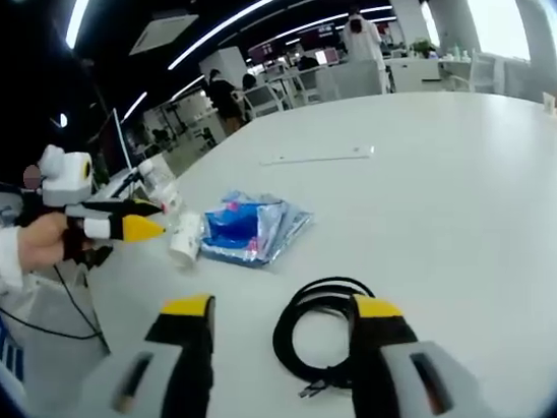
Query: Depth to the surface at (226, 140), please.
Result: about 101 centimeters
Query: What's the distance from my viewpoint to the surface at (334, 172)?
Result: about 41 centimeters
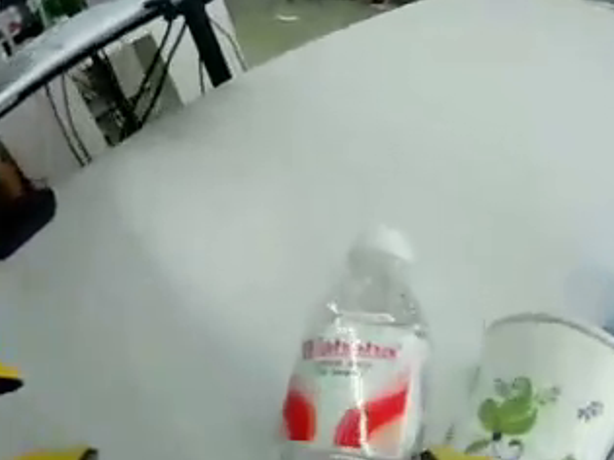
Query: Depth to the white paper cup @ (544, 406), please.
Result: about 11 centimeters
Query: What's the distance from my viewpoint to the surface at (546, 123)?
Result: about 32 centimeters
